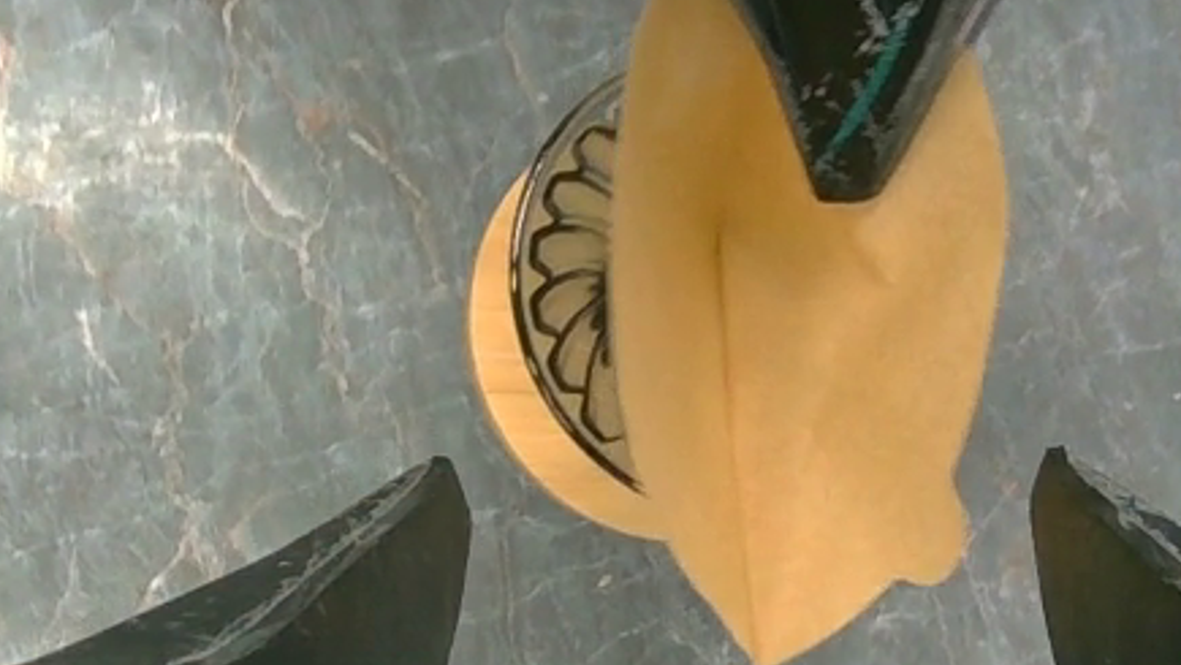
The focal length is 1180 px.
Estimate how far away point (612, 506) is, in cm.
30.8
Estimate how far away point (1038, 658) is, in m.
0.465
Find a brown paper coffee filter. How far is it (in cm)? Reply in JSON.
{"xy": [802, 308], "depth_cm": 21.8}
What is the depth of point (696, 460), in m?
0.198
